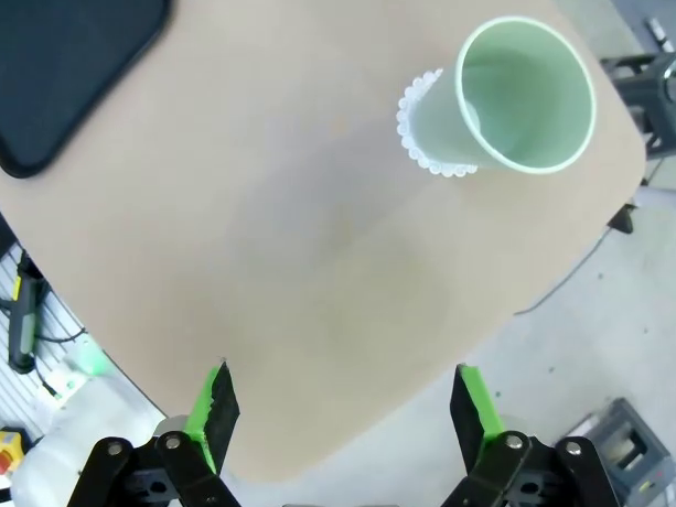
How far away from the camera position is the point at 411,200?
34.8 cm

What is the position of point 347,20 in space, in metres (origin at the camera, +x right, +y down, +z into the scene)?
(0.009, -0.209, 0.316)

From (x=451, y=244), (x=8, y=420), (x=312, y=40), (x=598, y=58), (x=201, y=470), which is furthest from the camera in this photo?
(x=598, y=58)

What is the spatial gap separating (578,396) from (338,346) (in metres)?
1.49

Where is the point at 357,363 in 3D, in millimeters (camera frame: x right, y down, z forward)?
(19, 106, 376)

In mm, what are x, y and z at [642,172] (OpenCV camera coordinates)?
(340, -94, 350)

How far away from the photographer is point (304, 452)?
395 mm

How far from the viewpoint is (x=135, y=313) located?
359 millimetres

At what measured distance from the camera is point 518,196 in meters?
0.35

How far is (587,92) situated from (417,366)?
0.29 metres

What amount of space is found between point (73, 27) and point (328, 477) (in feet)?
5.13

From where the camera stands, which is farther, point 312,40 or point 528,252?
point 528,252

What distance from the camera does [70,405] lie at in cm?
44.5

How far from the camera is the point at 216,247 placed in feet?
1.15

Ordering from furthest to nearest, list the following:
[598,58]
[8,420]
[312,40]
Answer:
[598,58]
[8,420]
[312,40]

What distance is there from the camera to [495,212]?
1.157 feet

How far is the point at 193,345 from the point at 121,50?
29.8 cm

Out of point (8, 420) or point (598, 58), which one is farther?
point (598, 58)

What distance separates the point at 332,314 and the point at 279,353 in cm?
6.4

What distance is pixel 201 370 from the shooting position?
0.37 m

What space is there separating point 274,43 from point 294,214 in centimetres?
15.6

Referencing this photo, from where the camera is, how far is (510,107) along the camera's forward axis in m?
0.27

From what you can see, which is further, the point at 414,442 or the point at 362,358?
the point at 414,442
